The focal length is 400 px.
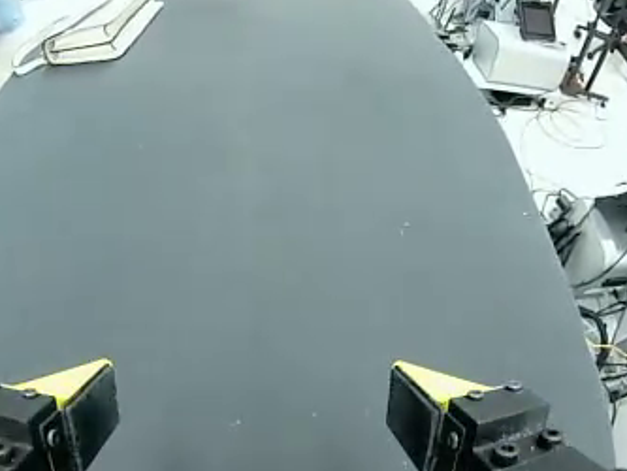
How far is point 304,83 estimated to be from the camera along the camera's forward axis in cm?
44.8

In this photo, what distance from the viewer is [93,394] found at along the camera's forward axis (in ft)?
0.28

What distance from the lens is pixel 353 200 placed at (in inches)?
13.86

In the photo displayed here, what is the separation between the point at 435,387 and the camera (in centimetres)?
9.2

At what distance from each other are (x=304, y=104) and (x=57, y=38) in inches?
15.96

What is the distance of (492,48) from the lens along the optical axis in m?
1.57

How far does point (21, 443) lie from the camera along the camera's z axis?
0.180ft

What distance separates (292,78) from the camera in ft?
1.49

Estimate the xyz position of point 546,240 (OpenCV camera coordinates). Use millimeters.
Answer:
(228, 5, 340)

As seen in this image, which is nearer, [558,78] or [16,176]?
[16,176]

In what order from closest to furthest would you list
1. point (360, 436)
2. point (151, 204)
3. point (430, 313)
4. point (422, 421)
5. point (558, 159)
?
point (422, 421)
point (360, 436)
point (430, 313)
point (151, 204)
point (558, 159)

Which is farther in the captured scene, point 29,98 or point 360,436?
point 29,98

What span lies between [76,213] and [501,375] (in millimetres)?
396

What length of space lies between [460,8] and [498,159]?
1921 millimetres

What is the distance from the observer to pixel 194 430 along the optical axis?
237 mm

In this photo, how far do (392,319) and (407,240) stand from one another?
0.07 meters

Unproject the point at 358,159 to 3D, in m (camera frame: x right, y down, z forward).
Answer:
(0.045, -0.073, 0.380)
